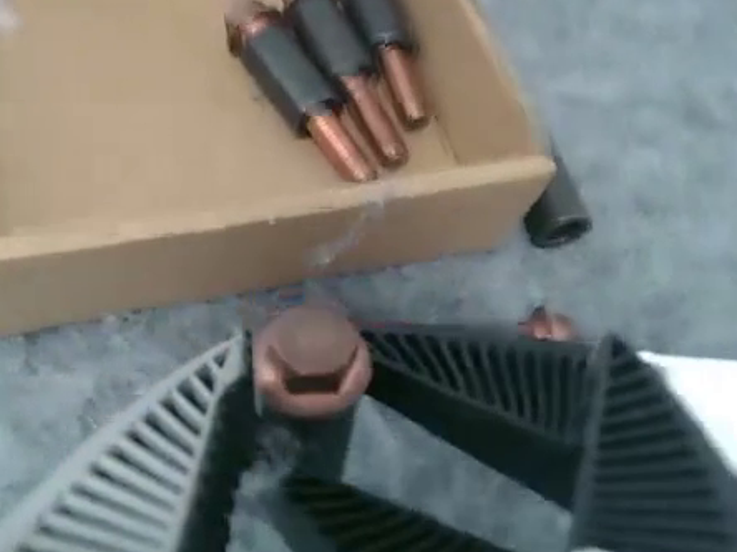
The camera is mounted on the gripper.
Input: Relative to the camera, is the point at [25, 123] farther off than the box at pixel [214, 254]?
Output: Yes
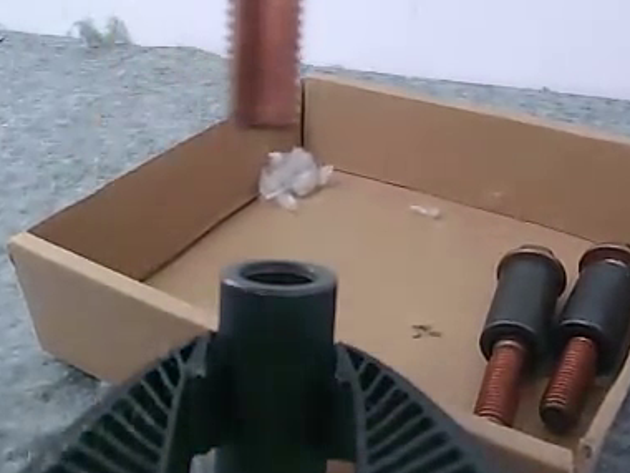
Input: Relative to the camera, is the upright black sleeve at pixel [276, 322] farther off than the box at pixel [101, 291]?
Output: No
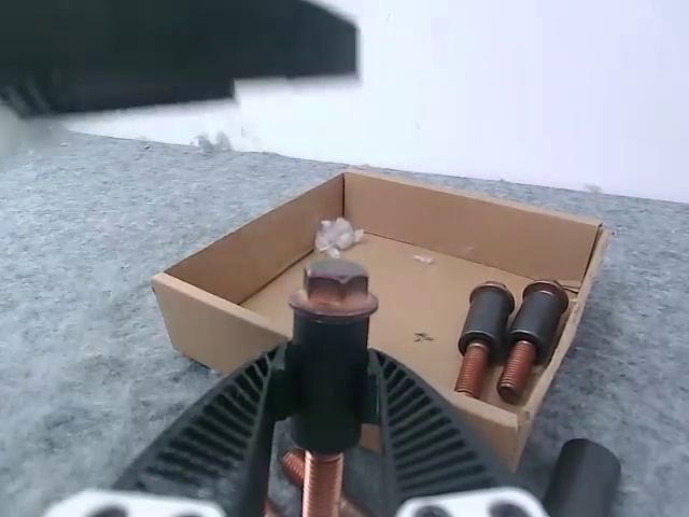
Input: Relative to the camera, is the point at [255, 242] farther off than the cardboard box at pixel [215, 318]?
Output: Yes
